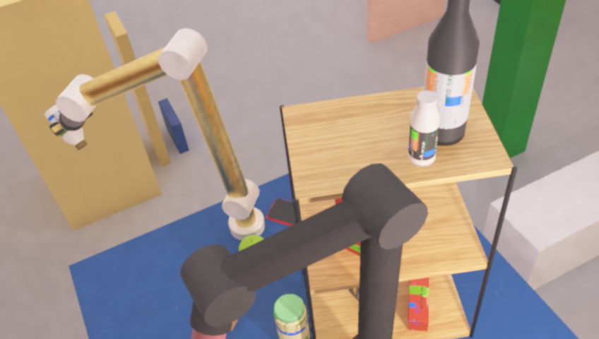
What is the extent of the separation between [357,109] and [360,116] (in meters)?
0.020

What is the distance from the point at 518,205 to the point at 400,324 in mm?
1186

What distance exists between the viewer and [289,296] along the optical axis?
1.324 meters

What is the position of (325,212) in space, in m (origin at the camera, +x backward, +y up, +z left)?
(-0.874, -0.062, -0.038)

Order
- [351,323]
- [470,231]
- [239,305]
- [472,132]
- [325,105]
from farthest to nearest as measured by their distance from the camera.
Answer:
[351,323]
[470,231]
[325,105]
[472,132]
[239,305]

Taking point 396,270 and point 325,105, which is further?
point 325,105

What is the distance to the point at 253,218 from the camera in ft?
5.250

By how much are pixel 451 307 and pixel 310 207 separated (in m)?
0.428

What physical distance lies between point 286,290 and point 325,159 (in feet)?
1.909

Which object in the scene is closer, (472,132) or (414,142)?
(414,142)

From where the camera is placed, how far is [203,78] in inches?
50.42

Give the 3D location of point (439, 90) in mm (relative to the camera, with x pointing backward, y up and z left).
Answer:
(-938, 123, -219)

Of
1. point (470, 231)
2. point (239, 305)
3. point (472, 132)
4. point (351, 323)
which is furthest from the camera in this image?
point (351, 323)

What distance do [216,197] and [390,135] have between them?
1999 mm

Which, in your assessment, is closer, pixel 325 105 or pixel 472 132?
pixel 472 132

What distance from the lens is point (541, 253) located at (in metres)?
2.243

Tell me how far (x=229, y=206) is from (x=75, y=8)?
1151mm

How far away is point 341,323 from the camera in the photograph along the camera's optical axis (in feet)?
4.631

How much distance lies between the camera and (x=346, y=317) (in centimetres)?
142.1

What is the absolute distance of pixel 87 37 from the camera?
2.290 metres

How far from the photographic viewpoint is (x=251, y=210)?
1573 mm

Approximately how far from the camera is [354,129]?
1064mm

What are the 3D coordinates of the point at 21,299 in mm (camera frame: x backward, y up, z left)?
(-2633, -572, 1219)
